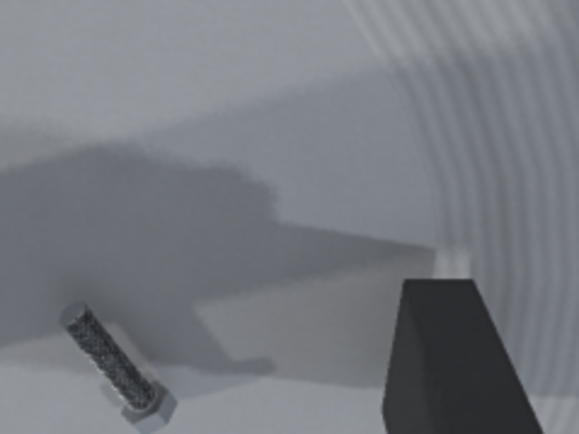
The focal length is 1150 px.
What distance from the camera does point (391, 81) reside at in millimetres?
130

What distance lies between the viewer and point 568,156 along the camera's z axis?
0.435ft

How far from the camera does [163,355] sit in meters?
0.146

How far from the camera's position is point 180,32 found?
12.3 cm

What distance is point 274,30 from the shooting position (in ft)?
0.409

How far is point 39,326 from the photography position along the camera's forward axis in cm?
14.1

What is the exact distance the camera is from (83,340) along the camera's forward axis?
0.137m

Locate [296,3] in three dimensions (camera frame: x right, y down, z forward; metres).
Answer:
(0.001, -0.023, 0.123)

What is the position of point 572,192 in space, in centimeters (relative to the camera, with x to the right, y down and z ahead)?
(3.2, -0.3, 13.5)

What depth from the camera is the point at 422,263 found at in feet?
0.471
